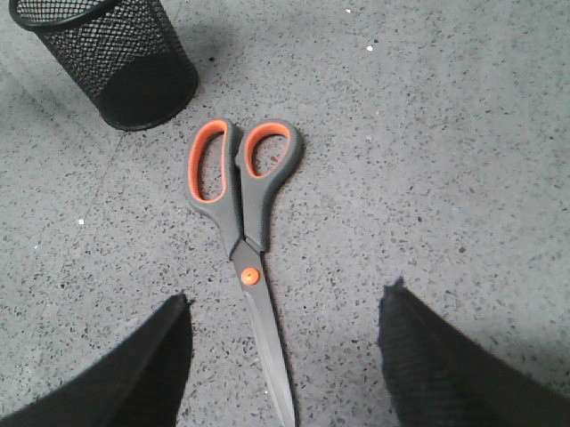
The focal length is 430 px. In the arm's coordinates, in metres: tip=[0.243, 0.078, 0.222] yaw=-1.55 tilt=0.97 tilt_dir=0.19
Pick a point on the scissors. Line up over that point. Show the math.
Scissors: pixel (240, 211)
Where the gripper would land: (350, 395)
Error right in the picture ≈ -0.053 m
Error up in the picture ≈ 0.105 m
Picture right, in the arm's axes = (cos(yaw), sin(yaw)) = (cos(-1.55), sin(-1.55)) = (0.021, -1.000)
Picture up, in the arm's axes = (-sin(yaw), cos(yaw)) = (1.000, 0.021)
Move = error right · picture right + error up · picture up = -0.053 · (0.021, -1.000) + 0.105 · (1.000, 0.021) = (0.104, 0.055) m
Goal = tip + move = (0.243, 0.078) + (0.104, 0.055) = (0.347, 0.133) m
Length of the move = √(0.104² + 0.055²) = 0.118 m
Lined up to begin with (within 0.02 m)? 0.118 ≥ 0.02, so no
